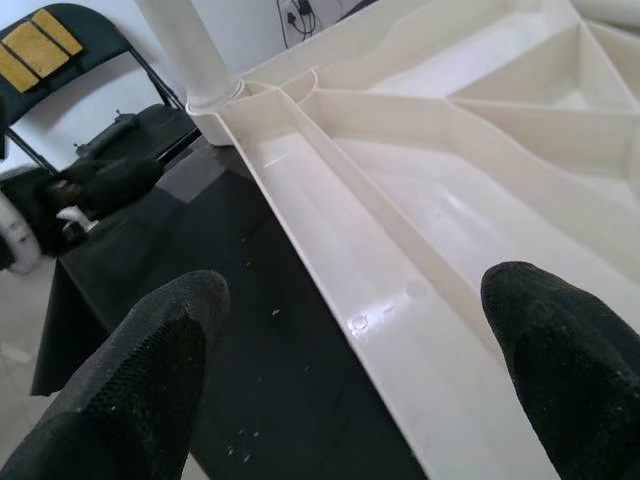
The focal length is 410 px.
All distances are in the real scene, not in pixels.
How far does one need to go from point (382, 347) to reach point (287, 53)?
266 mm

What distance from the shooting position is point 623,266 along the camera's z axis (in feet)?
0.559

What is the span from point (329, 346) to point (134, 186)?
0.197m

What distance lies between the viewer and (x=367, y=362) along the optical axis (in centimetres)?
17.6

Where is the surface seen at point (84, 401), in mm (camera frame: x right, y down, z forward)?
(-33, 24, 58)

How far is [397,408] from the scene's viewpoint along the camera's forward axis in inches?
6.33

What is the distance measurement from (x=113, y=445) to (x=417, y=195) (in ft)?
0.682

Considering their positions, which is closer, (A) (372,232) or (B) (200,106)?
(A) (372,232)

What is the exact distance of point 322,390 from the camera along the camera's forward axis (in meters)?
0.183

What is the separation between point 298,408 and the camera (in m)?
0.183

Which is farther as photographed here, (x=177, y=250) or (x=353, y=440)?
(x=177, y=250)

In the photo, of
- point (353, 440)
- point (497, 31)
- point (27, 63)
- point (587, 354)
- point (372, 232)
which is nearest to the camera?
point (587, 354)

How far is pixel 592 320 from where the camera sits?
0.067 meters

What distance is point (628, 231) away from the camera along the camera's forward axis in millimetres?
166

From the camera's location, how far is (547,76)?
9.95 inches

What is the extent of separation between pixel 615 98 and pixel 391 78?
0.524 ft

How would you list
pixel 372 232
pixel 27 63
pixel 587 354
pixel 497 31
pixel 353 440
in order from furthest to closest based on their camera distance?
pixel 27 63 → pixel 497 31 → pixel 372 232 → pixel 353 440 → pixel 587 354

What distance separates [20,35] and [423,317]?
1.250 meters

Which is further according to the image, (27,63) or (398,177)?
(27,63)

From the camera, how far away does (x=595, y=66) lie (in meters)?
0.237

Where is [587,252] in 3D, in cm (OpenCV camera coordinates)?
(12.3, 0.8, 18.3)

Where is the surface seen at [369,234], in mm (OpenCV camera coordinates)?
(29, 0, 230)

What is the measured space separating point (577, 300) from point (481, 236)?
13.9 centimetres
